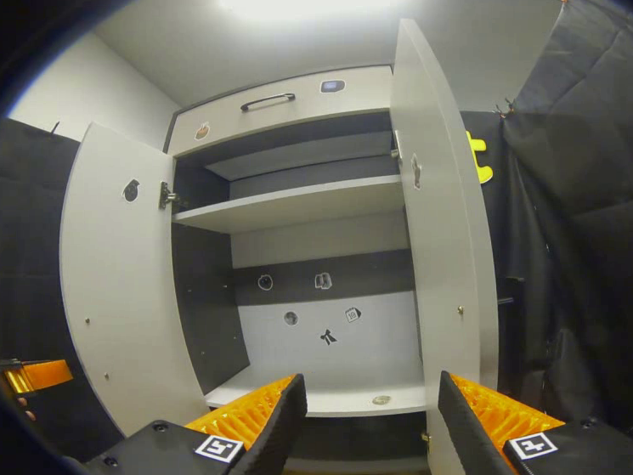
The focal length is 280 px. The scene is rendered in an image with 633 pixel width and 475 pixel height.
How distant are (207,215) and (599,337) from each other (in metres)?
1.064

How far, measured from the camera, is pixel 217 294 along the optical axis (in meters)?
0.600

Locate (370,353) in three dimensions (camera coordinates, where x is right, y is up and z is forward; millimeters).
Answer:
(121, -312, 587)

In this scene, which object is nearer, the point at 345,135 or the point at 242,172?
the point at 345,135

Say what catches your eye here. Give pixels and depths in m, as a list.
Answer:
- handle [266,99]: 0.436 m

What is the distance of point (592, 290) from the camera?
18.03 inches

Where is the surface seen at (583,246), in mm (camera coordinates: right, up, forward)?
(733, -4, 491)

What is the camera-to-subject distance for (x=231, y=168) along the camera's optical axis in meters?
0.608

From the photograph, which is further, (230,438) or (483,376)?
(483,376)

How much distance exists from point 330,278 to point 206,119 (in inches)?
19.04

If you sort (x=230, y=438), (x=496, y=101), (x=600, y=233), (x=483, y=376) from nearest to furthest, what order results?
(x=230, y=438), (x=483, y=376), (x=600, y=233), (x=496, y=101)

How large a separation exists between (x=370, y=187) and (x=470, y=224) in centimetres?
24.9

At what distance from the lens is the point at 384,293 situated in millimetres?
595

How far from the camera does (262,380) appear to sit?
55.7 cm

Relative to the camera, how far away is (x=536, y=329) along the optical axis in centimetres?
69.0

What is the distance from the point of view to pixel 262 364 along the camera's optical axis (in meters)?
0.641

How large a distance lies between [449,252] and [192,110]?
22.82 inches

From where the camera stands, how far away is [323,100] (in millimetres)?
406
